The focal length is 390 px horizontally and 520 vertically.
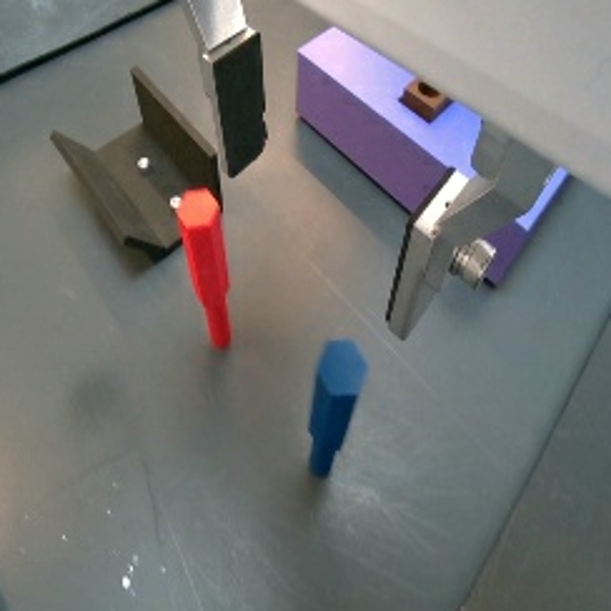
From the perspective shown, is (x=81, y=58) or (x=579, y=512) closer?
(x=579, y=512)

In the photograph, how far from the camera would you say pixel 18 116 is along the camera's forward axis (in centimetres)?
38.2

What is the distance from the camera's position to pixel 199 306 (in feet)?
0.975

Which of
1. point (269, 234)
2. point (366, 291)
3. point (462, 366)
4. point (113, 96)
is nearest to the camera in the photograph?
point (462, 366)

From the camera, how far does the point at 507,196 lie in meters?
0.088

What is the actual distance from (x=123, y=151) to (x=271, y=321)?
196 millimetres

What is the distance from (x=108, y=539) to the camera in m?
0.225

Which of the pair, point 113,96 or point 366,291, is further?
point 113,96

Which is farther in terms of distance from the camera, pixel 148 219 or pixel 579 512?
pixel 148 219

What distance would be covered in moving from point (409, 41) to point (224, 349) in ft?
0.763

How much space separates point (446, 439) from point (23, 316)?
0.312 meters

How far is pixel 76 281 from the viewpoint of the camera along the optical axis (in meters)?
0.301

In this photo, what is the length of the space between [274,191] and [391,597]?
0.254 metres

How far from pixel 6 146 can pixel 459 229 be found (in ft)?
1.408

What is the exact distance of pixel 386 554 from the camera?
23.0 centimetres

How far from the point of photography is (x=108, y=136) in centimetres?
37.6

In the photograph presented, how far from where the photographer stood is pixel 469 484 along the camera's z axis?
0.251 m

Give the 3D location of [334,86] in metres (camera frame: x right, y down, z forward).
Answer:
(0.025, -0.146, 0.346)

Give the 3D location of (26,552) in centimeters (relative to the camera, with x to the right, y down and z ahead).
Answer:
(-16.1, 10.7, 21.9)

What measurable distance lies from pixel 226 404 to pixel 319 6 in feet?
0.700

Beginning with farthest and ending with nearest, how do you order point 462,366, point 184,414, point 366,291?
point 366,291, point 462,366, point 184,414

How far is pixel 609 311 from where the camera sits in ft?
1.038

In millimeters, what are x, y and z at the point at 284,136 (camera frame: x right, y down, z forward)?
(-21, -126, 389)
